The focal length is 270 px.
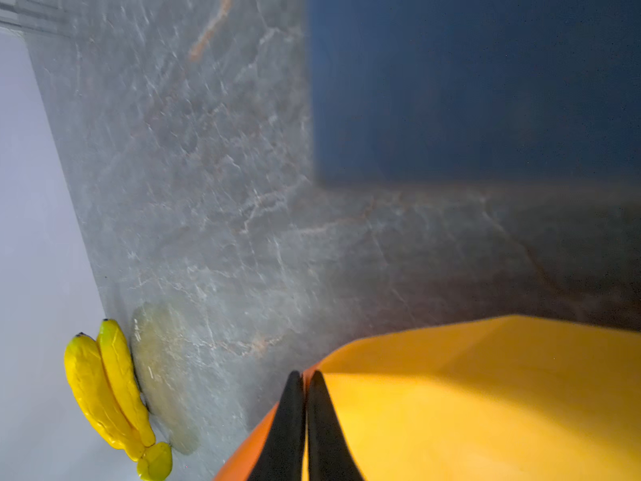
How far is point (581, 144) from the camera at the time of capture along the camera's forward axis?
0.229 ft

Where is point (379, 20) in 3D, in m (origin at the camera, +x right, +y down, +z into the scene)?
(0.019, -0.068, 0.088)

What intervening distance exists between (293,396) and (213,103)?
0.142 metres

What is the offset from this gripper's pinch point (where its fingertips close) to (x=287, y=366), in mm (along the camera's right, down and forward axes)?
(-14, 24, 70)

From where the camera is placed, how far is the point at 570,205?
0.243 ft

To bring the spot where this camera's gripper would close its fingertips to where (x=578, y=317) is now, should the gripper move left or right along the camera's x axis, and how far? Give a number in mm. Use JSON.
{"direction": "right", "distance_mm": 78}

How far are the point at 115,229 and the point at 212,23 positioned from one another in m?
0.265

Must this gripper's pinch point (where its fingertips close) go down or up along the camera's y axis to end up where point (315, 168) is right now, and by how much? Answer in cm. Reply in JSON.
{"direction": "up", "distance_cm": 7.7}

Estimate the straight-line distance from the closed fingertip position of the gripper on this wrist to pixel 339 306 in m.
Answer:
0.041

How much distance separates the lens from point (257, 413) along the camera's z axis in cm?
20.2

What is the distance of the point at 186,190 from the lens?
184 mm

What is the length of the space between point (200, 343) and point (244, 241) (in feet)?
0.417

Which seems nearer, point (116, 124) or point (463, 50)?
point (463, 50)

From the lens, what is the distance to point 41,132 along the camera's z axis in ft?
1.252

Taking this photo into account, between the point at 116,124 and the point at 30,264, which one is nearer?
the point at 116,124

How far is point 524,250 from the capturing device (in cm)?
8.2

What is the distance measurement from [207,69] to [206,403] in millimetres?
266

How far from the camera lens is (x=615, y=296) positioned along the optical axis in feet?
0.243

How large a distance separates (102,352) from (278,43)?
1.364ft

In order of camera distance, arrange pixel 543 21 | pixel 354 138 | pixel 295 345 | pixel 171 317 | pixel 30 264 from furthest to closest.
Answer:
pixel 30 264, pixel 171 317, pixel 295 345, pixel 354 138, pixel 543 21

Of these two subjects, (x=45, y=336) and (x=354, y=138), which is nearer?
(x=354, y=138)

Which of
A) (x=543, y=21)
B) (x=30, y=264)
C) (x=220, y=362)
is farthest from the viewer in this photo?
(x=30, y=264)

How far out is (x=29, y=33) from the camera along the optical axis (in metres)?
0.332

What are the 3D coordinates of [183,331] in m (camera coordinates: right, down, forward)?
(-0.131, 0.081, 0.251)

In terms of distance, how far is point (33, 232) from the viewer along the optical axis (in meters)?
0.383

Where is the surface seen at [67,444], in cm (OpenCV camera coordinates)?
(-42.6, 31.9, 43.7)

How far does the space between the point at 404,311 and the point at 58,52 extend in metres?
0.430
